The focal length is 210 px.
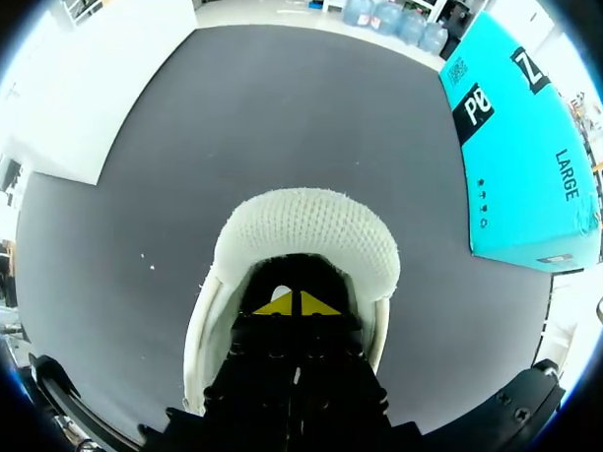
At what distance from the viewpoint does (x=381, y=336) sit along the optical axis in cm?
7.3

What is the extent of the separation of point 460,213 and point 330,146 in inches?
5.93

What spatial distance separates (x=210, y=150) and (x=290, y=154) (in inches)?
2.76

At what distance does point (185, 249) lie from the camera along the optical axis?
144 millimetres

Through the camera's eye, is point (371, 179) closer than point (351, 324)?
No

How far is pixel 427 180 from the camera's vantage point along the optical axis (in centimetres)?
17.2

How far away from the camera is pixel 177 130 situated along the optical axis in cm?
16.2

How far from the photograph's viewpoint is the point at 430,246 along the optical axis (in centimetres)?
16.0

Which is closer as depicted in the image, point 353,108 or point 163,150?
point 163,150

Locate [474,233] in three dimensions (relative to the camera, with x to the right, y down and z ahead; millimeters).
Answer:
(175, 10, 158)

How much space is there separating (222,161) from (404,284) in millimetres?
182

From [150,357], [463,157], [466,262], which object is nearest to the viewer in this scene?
[150,357]

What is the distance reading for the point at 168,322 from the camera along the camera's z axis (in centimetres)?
13.2

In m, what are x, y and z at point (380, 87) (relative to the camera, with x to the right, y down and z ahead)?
(0.093, -0.160, 0.190)

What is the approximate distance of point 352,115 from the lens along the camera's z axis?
177 millimetres

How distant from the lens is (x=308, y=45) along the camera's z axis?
19.6 centimetres

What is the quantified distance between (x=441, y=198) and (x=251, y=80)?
0.230 metres

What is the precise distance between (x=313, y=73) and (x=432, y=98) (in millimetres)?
160

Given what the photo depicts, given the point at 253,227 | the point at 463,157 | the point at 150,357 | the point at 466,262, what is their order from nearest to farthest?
the point at 253,227 → the point at 150,357 → the point at 466,262 → the point at 463,157

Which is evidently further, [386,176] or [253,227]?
[386,176]

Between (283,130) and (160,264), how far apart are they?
155 millimetres

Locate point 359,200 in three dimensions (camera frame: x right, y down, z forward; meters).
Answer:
(0.046, -0.020, 0.162)

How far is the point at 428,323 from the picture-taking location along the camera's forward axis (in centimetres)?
14.8
